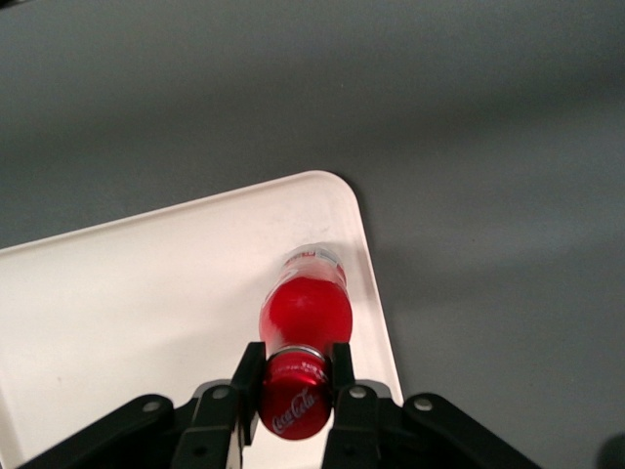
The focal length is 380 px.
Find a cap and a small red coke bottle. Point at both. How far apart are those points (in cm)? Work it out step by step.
Cap: at (296, 398), depth ≈ 12.6 cm
Small red coke bottle: at (307, 308), depth ≈ 17.5 cm
Offset in the image plane ≈ 2.1 cm
Depth offset = 17.5 - 12.6 = 4.9 cm
Distance = √(offset in the image plane² + depth offset²) = √(2.1² + 4.9²) = 5.3 cm
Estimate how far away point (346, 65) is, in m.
0.302
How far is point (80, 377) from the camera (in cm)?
33.8
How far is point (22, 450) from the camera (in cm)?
34.6
